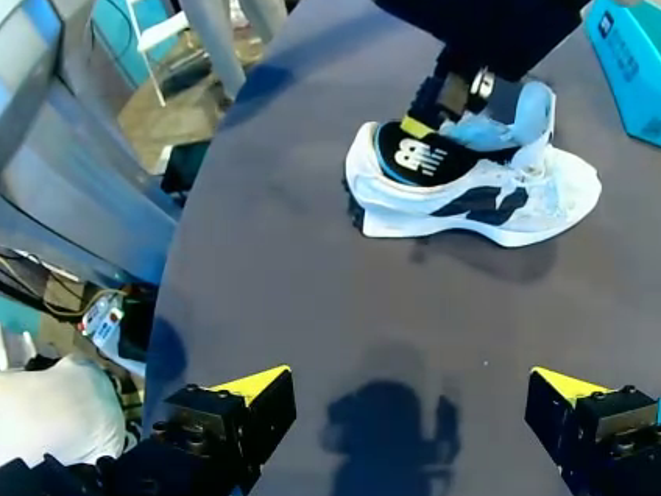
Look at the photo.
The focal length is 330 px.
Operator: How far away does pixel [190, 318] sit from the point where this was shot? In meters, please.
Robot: 0.370
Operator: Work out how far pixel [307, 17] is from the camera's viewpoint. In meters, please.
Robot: 0.556
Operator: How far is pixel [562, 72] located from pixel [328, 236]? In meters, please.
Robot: 0.487
